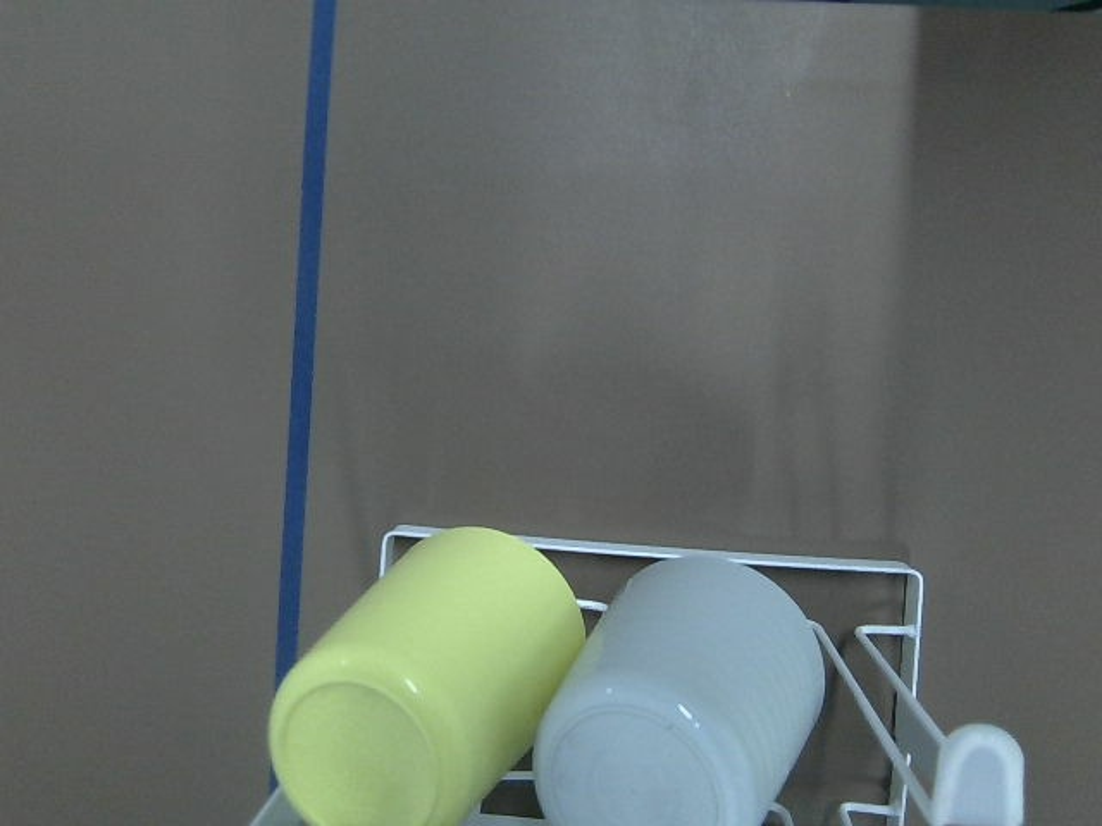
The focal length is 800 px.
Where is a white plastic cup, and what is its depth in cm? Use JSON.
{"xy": [679, 721], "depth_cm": 19.0}
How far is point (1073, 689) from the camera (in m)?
0.340
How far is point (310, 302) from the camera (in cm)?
35.6
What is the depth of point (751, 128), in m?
0.338
